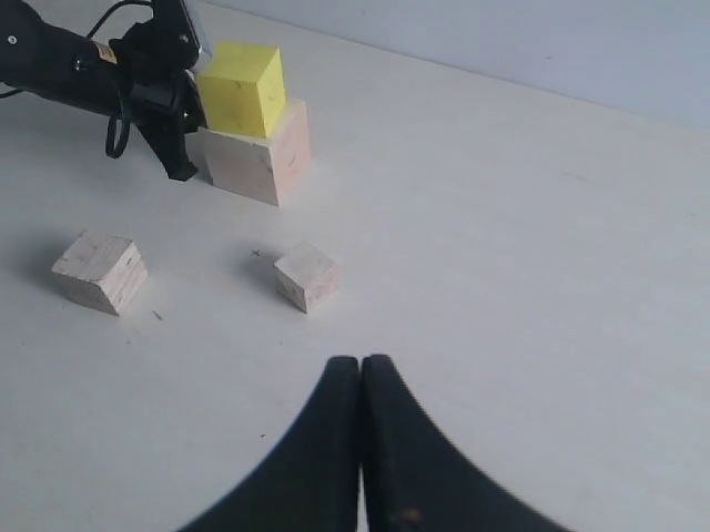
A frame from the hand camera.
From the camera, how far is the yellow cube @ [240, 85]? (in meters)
about 0.478 m

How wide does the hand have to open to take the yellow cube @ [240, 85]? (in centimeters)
about 8.7 cm

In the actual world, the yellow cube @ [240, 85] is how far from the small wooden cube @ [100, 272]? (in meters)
about 0.197 m

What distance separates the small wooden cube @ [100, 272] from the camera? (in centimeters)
about 45.7 cm

